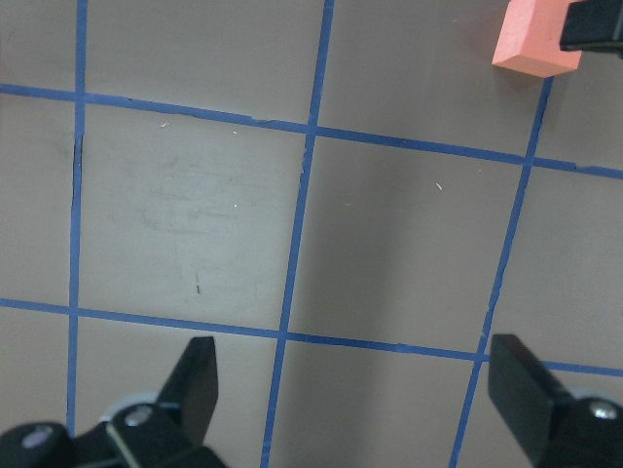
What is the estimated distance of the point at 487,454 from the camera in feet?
1.93

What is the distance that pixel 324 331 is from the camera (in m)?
0.54

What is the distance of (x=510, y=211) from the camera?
513 mm

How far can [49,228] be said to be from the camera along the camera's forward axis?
498 millimetres

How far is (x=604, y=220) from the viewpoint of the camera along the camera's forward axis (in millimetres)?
519

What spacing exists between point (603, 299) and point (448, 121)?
11.35 inches

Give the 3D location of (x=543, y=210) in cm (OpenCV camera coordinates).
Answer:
(25.3, -2.5, 51.4)

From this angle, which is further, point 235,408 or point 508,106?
point 235,408

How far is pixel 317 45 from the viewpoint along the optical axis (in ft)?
1.52

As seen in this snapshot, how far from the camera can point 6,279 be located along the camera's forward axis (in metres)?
0.51

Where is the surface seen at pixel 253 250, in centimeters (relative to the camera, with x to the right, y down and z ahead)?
(-7.4, 2.0, 51.3)

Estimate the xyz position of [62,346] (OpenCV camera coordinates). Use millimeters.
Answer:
(-300, 133, 531)

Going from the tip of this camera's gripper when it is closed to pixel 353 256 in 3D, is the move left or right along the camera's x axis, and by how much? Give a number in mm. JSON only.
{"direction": "right", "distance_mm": 28}

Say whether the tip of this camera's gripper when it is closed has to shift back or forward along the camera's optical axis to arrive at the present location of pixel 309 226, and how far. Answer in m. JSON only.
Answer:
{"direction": "forward", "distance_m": 0.349}

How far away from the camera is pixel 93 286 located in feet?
1.69

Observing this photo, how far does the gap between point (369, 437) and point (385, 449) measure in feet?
0.10

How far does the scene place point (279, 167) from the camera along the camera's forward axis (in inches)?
19.36

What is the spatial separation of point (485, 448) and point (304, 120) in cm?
47.0

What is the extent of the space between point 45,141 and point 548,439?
52.6 cm

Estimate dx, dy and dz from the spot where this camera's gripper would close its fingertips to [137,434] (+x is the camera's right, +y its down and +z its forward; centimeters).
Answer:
(-4.9, 0.3, -6.6)

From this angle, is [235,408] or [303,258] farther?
[235,408]

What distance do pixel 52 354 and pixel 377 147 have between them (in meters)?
0.45

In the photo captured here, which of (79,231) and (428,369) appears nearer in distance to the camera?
(79,231)

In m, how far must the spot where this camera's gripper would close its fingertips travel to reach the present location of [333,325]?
0.38

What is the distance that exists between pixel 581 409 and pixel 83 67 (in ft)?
1.68
